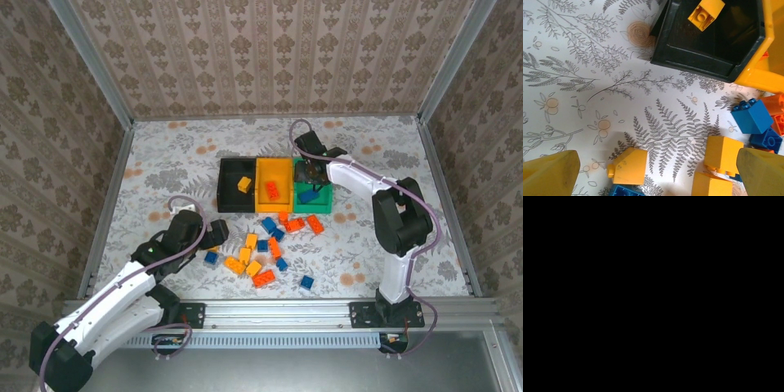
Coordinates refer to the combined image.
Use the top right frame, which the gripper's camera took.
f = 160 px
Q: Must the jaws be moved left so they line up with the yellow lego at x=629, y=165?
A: yes
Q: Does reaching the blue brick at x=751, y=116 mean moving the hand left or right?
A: From what I can see, right.
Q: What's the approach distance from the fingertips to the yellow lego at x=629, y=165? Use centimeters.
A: Looks like 3.6 centimeters.
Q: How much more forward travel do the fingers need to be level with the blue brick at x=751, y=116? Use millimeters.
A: That'd be 112 millimeters.
